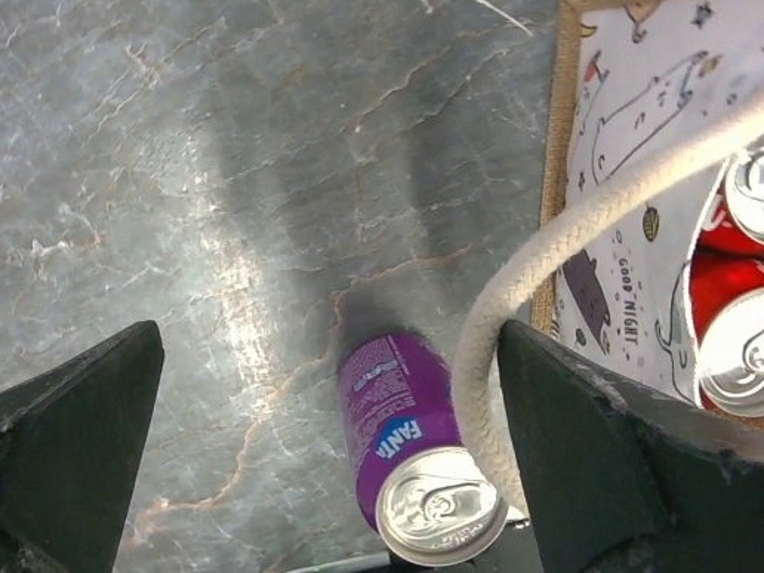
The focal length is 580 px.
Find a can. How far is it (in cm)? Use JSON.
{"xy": [425, 498], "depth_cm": 22.2}
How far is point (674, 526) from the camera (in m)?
0.071
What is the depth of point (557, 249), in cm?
14.1
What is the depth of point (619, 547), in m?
0.084
